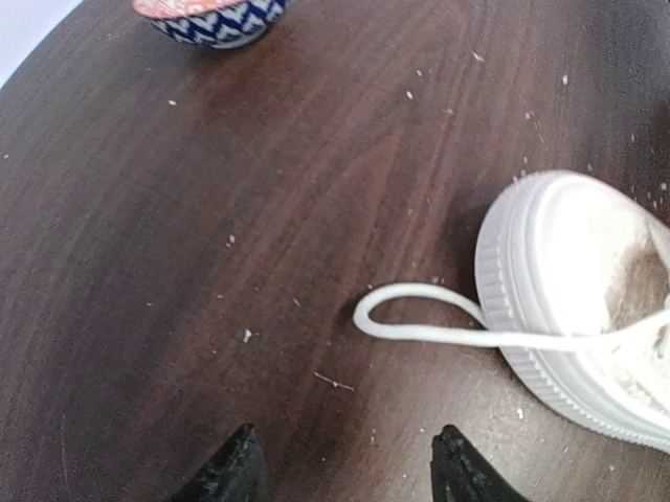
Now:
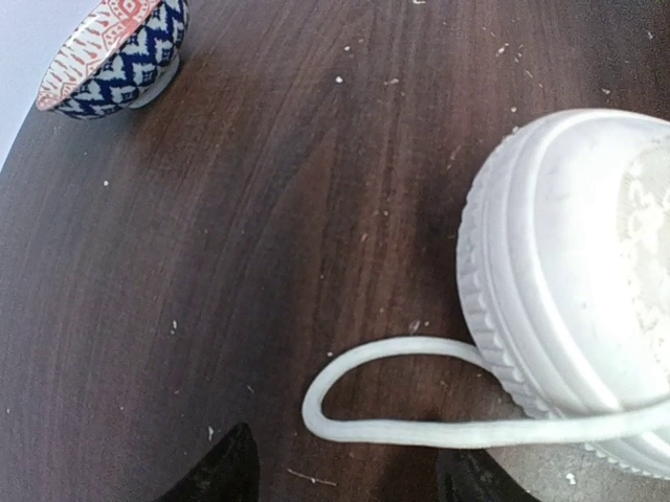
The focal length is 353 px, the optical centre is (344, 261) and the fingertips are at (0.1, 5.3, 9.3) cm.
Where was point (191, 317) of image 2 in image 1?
[250, 236]
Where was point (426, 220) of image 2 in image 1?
[454, 213]
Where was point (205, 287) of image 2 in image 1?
[270, 215]
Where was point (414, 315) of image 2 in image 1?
[435, 272]
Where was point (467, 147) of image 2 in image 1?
[490, 175]
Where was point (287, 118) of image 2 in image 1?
[364, 109]
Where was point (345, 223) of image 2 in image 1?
[398, 198]
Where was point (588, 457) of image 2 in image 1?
[533, 400]
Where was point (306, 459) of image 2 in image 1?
[333, 365]
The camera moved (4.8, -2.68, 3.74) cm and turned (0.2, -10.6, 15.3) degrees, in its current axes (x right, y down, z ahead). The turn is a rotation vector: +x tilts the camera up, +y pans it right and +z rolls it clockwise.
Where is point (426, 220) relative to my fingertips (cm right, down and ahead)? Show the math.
Match in image 1: (454, 213)
Lens distortion: small
Corrected for the turn = (454, 213) rotated by (-0.2, 10.6, -15.3) degrees = (512, 172)
Disparity in x = 512 - 426 = 86 px
Pixels from centre = 512 - 344 = 168 px
Depth = (focal length * move right - pixels from centre * move ahead) / disparity = (353 * 4.8 - 168 * 3.74) / 86 = (1694.4 - 628.32) / 86 = 1066.08 / 86 = 12.4 cm
Right of the camera = (x - centre x) * depth / focal length = (426 - 344) * 12.4 / 353 = 2.9 cm
Down from the camera = (y - centre y) * depth / focal length = (220 - 261) * 12.4 / 353 = -1.4 cm
Offset = (right, down, depth) - fingertips = (2.9, -1.4, 12.4) - (0.1, 5.3, 9.3) = (2.8, -6.7, 3.1) cm
Would the fingertips close on that exact spot? no
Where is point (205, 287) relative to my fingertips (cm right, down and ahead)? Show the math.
Match in image 1: (270, 215)
Lens distortion: small
Corrected for the turn = (270, 215) rotated by (-0.2, 10.6, -15.3) degrees = (327, 229)
Disparity in x = 327 - 205 = 122 px
Pixels from centre = 327 - 344 = -17 px
Depth = (focal length * move right - pixels from centre * move ahead) / disparity = (353 * 4.8 - (-17) * 3.74) / 122 = (1694.4 - (-63.58)) / 122 = 1757.98 / 122 = 14.4 cm
Right of the camera: about -5.9 cm
Down from the camera: about 1.1 cm
Offset = (right, down, depth) - fingertips = (-5.9, 1.1, 14.4) - (0.1, 5.3, 9.3) = (-6.0, -4.2, 5.1) cm
Would the fingertips close on that exact spot? no
